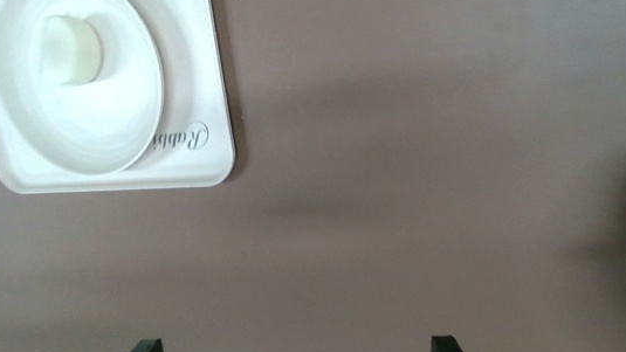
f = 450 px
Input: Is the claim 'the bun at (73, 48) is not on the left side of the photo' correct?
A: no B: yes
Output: A: no
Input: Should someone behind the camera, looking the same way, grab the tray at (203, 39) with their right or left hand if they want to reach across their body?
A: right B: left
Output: A: right
